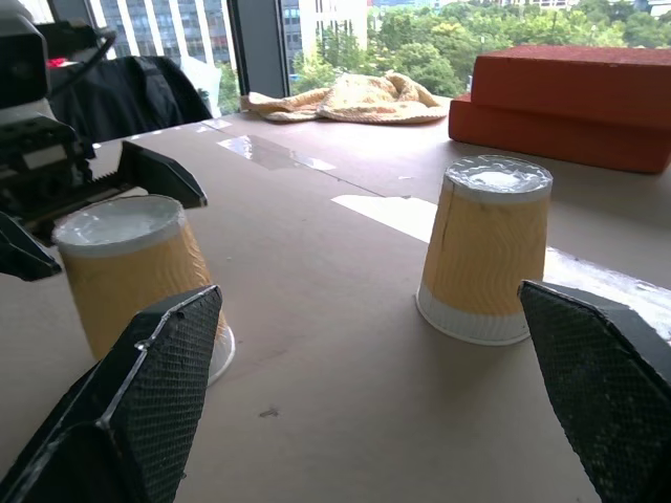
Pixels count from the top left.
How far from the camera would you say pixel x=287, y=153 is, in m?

About 0.504 m.

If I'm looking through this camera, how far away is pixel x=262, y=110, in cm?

Estimated at 63.7 cm.

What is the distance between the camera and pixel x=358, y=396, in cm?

It's about 19.3 cm away.

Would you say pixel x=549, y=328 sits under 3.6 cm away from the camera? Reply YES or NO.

NO

